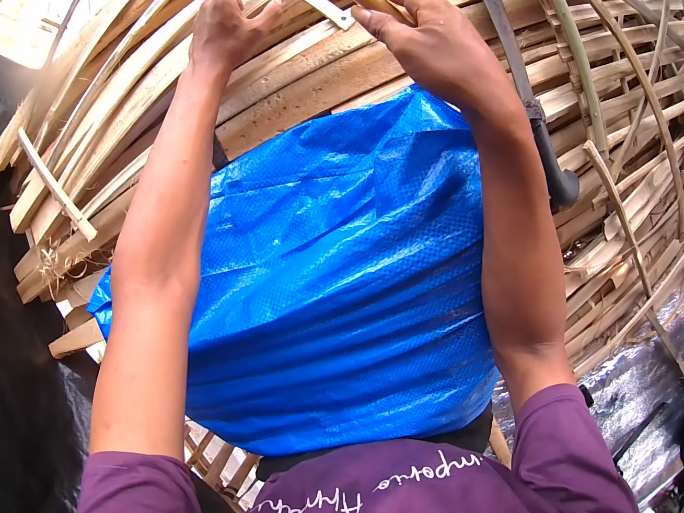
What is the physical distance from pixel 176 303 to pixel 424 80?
9.17 inches

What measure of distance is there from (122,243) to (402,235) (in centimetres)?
22.5

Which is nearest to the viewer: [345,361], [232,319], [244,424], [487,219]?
[487,219]

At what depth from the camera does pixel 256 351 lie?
0.316m

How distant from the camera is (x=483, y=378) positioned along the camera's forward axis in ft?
1.110

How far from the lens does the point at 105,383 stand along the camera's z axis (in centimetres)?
15.7

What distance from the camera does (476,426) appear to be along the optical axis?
1.359ft

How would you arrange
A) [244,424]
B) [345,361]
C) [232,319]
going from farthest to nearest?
[244,424] > [345,361] > [232,319]

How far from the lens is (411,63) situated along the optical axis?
0.175m

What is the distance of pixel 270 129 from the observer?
14.02 inches

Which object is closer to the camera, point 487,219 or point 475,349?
point 487,219

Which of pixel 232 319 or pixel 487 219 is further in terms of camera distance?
pixel 232 319

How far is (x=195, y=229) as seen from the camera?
0.246 m

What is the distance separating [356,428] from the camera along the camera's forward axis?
0.358 m

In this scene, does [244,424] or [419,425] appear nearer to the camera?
[419,425]

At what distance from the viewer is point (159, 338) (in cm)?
18.5

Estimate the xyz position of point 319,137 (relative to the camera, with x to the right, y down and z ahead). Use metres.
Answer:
(-0.024, -0.131, 0.337)

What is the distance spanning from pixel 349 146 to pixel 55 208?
498mm

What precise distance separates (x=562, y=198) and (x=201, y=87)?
41.8 cm

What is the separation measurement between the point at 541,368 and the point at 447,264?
0.132 m

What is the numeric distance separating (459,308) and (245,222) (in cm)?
24.8

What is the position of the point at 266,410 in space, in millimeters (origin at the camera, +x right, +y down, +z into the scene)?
(-91, 199, 370)

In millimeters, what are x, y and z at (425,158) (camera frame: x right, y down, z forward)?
(75, -85, 267)
